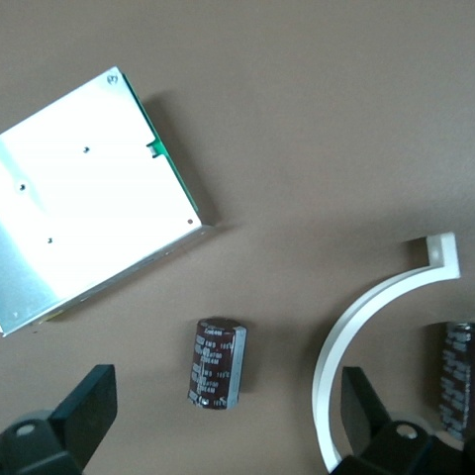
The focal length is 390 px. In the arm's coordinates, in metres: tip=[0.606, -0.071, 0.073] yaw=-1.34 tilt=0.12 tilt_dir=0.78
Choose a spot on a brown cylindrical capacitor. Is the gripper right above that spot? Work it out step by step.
Brown cylindrical capacitor: pixel (220, 340)
Going straight down, the gripper lands at: (241, 352)
Offset right in the image ≈ -0.012 m
Offset up in the image ≈ 0.008 m
Image right, in the arm's axes = (cos(yaw), sin(yaw)) = (cos(-1.34), sin(-1.34)) = (0.229, -0.973)
Image up, in the arm's axes = (-sin(yaw), cos(yaw)) = (0.973, 0.229)
Move = offset right × image right + offset up × image up = -0.012 × (0.229, -0.973) + 0.008 × (0.973, 0.229) = (0.005, 0.014) m
Target = tip + move = (0.606, -0.071) + (0.005, 0.014) = (0.611, -0.057) m
Length of the move = √(0.005² + 0.014²) = 0.015 m
Lined up (within 0.02 m)? 0.015 < 0.02, so yes
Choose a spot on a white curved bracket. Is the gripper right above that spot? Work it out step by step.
White curved bracket: pixel (443, 267)
Going straight down, the gripper lands at: (241, 352)
Offset right in the image ≈ 0.112 m
Offset up in the image ≈ 0.047 m
Image right, in the arm's axes = (cos(yaw), sin(yaw)) = (cos(-1.34), sin(-1.34)) = (0.229, -0.973)
Image up, in the arm's axes = (-sin(yaw), cos(yaw)) = (0.973, 0.229)
Move = offset right × image right + offset up × image up = 0.112 × (0.229, -0.973) + 0.047 × (0.973, 0.229) = (0.071, -0.098) m
Target = tip + move = (0.606, -0.071) + (0.071, -0.098) = (0.677, -0.169) m
Length of the move = √(0.071² + (-0.098)²) = 0.121 m
Lined up (within 0.02 m)? 0.121 ≥ 0.02, so no
